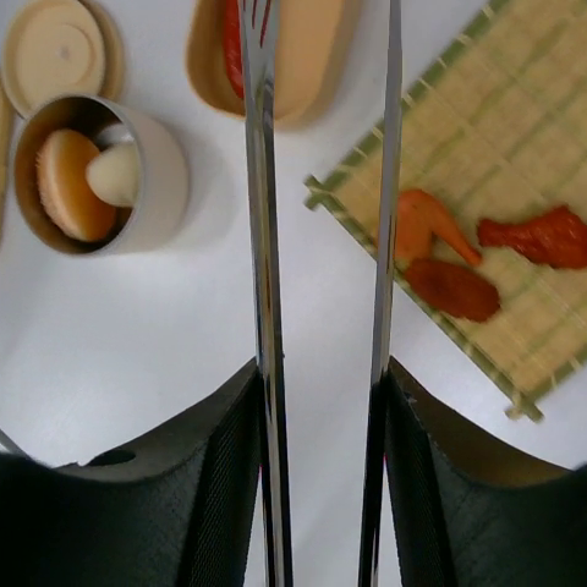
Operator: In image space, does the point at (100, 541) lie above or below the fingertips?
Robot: Below
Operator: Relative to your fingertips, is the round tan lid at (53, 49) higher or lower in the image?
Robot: Higher
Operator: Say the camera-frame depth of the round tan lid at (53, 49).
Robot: About 38.7 cm
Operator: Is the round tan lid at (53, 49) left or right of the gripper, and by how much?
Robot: Left 22.5 cm
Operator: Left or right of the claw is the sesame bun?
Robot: Left
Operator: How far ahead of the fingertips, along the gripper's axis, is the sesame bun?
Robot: About 19.7 cm
